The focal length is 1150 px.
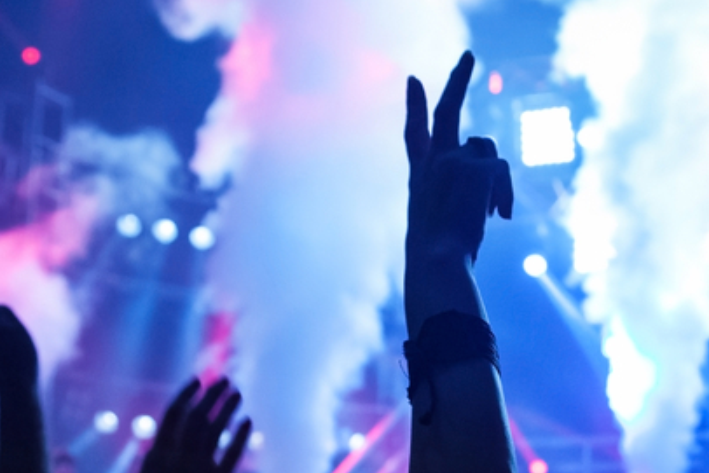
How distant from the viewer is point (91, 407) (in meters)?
21.4

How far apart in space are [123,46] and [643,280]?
34.5 feet

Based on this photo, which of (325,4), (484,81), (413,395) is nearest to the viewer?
(413,395)

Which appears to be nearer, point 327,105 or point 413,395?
point 413,395

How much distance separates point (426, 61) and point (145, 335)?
7872 millimetres

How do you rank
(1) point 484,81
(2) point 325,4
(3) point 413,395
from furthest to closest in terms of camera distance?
(1) point 484,81 > (2) point 325,4 > (3) point 413,395

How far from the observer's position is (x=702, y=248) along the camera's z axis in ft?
63.7

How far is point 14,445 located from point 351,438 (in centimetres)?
2007

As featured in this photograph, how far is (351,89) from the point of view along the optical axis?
63.0ft

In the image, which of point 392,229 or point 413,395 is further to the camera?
point 392,229

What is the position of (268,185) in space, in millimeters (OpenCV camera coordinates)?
(-1475, -887, 20492)

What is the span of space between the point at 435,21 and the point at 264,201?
4.42 meters

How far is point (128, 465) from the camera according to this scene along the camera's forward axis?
72.1 feet

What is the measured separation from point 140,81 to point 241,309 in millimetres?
4792

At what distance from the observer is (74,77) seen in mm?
21578

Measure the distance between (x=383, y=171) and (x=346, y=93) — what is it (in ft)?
5.53

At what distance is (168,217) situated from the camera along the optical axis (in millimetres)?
22727

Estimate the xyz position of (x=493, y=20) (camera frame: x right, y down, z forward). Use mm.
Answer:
(2718, -4221, 22210)

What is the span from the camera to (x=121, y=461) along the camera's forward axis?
21989 millimetres

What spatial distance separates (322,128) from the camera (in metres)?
19.7

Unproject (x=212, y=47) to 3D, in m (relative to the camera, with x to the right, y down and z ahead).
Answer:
(-2.53, -3.42, 21.35)

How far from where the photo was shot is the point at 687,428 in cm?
1884
